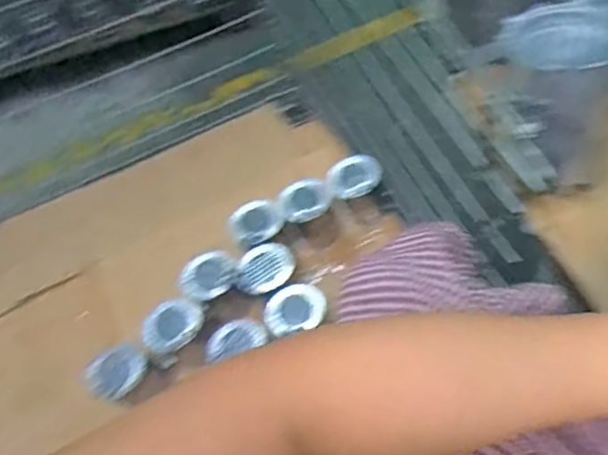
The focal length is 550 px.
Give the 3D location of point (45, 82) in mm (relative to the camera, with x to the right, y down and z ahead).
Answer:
(-704, -409, 1827)

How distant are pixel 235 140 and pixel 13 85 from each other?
2.177ft

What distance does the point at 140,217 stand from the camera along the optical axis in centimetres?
160.8

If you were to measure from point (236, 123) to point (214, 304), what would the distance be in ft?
2.362

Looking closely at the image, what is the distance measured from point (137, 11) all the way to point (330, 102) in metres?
0.693

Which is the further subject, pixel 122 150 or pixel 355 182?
pixel 122 150

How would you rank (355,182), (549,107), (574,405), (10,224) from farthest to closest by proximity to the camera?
(10,224) → (355,182) → (549,107) → (574,405)

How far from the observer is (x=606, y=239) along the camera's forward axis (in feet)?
1.351

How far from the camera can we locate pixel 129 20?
1.705m

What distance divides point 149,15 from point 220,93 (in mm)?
297

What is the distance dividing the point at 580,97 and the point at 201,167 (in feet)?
4.214

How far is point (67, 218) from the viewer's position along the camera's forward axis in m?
1.589

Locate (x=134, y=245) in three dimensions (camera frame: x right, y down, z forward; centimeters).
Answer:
(-41.8, 5.3, 159.2)

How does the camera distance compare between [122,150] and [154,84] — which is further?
[154,84]

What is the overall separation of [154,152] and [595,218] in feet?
4.400

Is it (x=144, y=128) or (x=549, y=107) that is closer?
(x=549, y=107)

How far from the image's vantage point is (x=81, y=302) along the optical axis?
1493 mm

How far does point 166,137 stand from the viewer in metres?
1.620

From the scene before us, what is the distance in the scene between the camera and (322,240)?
3.540ft

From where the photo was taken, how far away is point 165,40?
1.829 metres

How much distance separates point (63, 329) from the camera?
1.478 m

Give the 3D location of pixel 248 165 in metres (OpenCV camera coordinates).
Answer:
(-0.132, -0.165, 1.577)

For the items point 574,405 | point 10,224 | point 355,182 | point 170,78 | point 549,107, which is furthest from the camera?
point 170,78
